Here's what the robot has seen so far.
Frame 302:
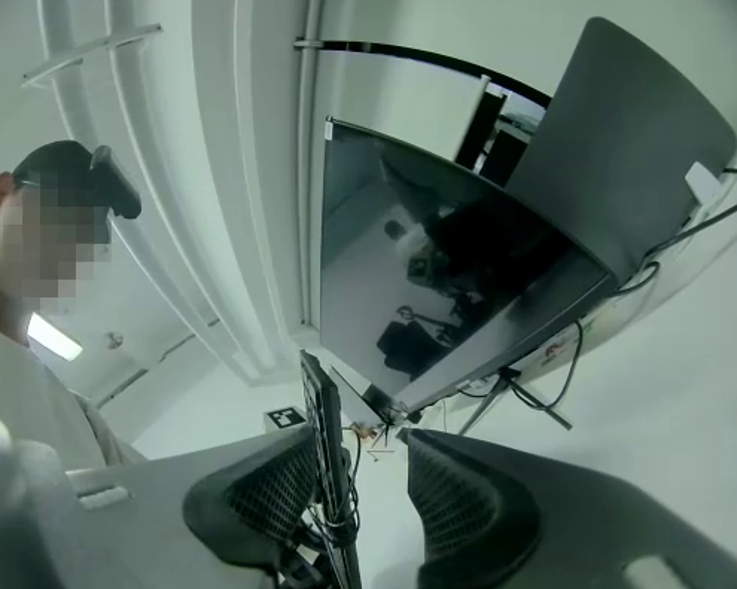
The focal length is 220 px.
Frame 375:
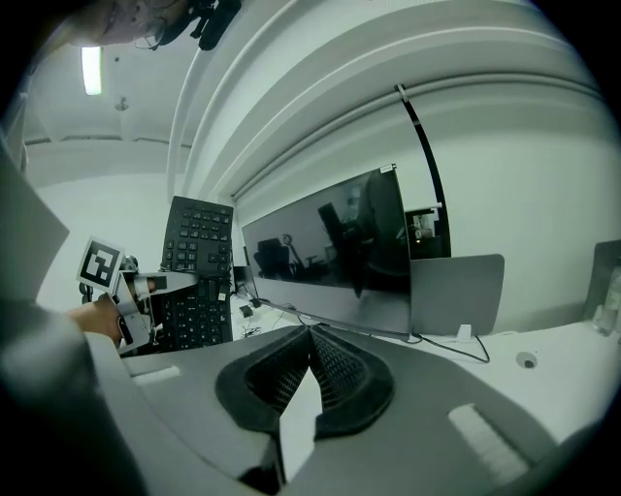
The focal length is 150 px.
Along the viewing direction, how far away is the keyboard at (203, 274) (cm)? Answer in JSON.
{"answer_cm": 23.4}
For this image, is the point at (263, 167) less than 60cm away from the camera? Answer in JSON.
{"answer": false}
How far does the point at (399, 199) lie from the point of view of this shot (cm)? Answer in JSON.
{"answer_cm": 23.3}
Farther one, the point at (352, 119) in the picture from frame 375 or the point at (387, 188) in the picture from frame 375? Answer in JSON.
{"answer": "point at (352, 119) in the picture from frame 375"}
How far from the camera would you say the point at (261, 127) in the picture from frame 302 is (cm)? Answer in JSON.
{"answer_cm": 66.7}
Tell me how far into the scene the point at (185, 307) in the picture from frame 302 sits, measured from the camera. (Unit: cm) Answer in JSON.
{"answer_cm": 104.6}
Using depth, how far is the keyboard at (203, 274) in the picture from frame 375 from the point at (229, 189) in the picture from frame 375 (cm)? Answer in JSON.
{"answer_cm": 149.5}
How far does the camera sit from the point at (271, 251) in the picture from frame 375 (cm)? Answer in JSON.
{"answer_cm": 50.9}
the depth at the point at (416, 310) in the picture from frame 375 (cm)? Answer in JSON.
{"answer_cm": 36.6}
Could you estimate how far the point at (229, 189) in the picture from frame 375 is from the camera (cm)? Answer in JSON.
{"answer_cm": 137.5}
